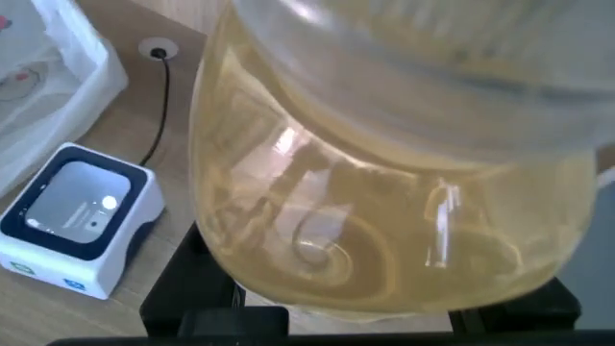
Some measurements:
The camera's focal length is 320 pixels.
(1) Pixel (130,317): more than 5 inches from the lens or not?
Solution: Yes.
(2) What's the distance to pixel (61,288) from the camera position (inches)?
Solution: 10.9 inches.
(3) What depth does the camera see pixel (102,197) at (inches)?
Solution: 11.1 inches.
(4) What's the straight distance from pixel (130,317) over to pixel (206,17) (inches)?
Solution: 16.2 inches.
